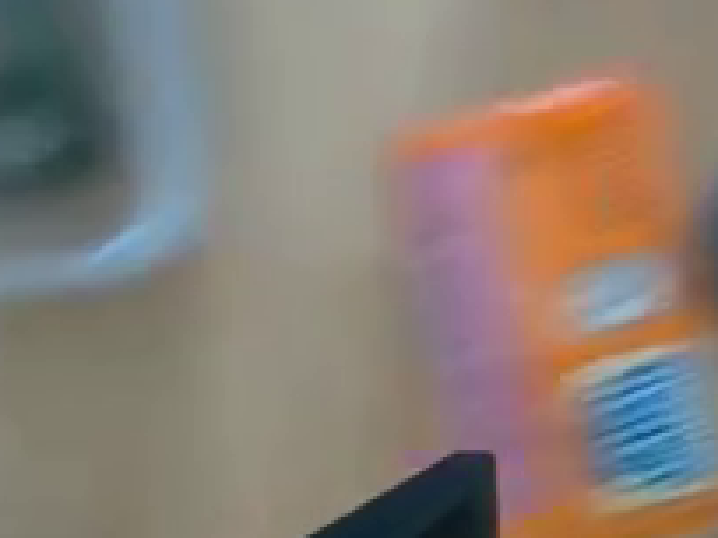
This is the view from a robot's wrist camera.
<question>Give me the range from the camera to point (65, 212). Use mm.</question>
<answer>Approximately 299mm.</answer>
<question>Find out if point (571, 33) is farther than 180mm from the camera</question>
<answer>Yep.</answer>
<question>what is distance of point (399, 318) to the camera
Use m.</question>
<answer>It's about 0.290m away.</answer>
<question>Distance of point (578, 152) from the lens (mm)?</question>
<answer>167mm, roughly.</answer>
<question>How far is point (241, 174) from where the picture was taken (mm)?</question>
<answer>That's 298mm.</answer>
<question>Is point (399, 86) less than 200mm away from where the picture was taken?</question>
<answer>Nope.</answer>
